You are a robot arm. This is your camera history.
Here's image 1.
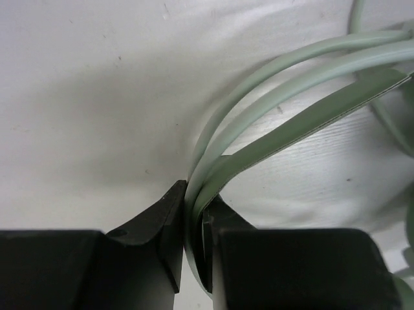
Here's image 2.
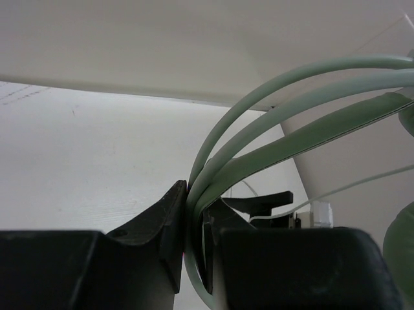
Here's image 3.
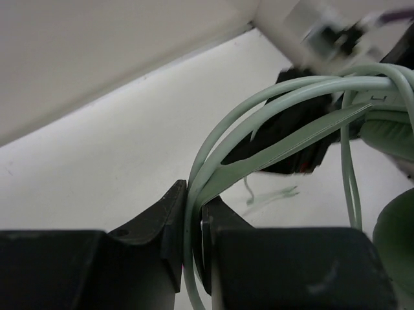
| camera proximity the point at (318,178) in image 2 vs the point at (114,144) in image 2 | the point at (114,144) in image 2 |
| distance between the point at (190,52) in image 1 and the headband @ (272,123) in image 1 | 0.062 metres |
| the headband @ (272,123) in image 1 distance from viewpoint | 0.152 metres |
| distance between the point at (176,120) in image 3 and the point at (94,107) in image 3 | 0.202 metres |
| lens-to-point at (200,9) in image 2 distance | 0.526 metres |
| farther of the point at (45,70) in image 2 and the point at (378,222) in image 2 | the point at (378,222) in image 2 |
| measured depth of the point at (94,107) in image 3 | 0.615 metres |
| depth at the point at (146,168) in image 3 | 0.577 metres |
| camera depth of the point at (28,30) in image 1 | 0.127 metres |
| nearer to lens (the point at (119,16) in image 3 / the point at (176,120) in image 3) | the point at (119,16) in image 3 |
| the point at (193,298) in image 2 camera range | 0.589 metres |
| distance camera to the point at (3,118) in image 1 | 0.146 metres |
